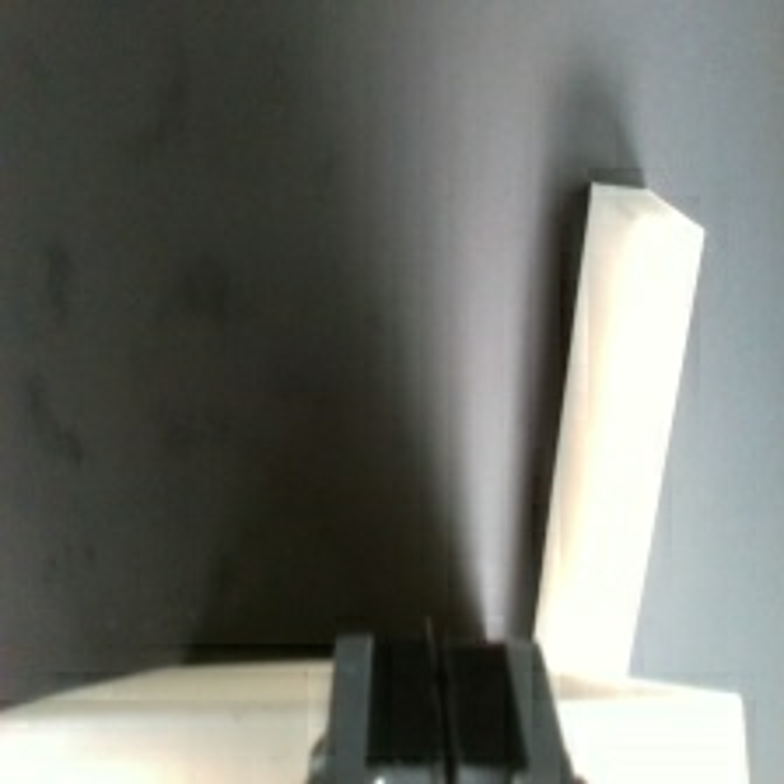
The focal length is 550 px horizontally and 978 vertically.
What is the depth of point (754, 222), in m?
0.196
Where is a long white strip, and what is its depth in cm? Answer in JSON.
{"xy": [642, 257], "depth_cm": 16.0}
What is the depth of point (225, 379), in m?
0.182
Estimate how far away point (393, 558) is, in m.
0.206
